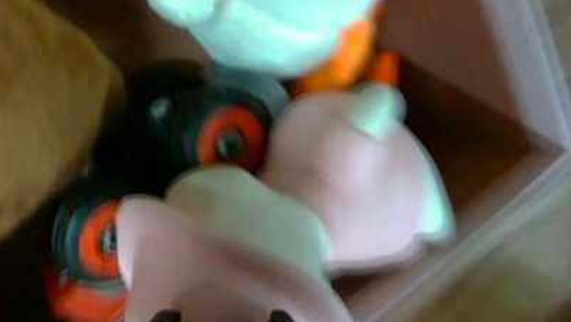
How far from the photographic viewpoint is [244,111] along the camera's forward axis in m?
0.151

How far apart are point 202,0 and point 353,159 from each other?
0.209 ft

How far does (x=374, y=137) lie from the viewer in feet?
0.482

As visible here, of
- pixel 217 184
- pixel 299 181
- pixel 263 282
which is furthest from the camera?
pixel 299 181

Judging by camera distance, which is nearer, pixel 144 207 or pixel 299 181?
pixel 144 207

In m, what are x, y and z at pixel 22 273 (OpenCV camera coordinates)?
(-0.105, 0.045, 0.175)

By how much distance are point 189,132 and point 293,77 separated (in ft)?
0.132

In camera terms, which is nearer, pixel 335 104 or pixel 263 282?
pixel 263 282

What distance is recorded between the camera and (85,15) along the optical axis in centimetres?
17.4

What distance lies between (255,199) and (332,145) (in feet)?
0.114

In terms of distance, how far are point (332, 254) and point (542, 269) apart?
0.729ft

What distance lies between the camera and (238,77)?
15.2 centimetres

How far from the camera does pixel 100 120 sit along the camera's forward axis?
13.9cm

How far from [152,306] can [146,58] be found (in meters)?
0.115

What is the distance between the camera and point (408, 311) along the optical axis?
265 mm

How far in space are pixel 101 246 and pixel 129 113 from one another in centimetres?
4.5

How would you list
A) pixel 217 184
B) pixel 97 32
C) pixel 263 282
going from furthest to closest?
1. pixel 97 32
2. pixel 217 184
3. pixel 263 282

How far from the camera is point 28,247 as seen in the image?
0.573 feet

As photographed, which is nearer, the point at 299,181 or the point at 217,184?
the point at 217,184

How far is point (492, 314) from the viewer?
29.3cm

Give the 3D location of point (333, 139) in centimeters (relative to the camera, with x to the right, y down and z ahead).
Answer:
(1.4, -0.6, 14.5)

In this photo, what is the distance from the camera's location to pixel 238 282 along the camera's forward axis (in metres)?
0.102

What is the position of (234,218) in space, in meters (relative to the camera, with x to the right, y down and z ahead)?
(-0.013, 0.014, 0.114)
